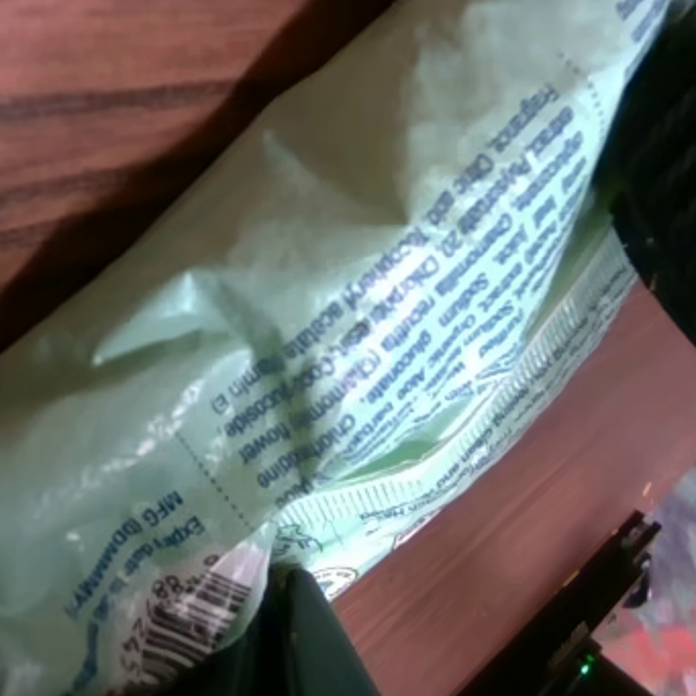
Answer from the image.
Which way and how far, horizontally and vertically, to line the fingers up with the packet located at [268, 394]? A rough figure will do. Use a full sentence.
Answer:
Aligning the claw with the packet located at [268, 394] in the gripper's own frame takes 2 millimetres to the right and 42 millimetres up.
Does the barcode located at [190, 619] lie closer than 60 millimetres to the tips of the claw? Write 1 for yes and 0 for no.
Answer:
1
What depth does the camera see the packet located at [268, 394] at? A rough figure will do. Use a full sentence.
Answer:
The photo places the packet located at [268, 394] at a depth of 62 millimetres.
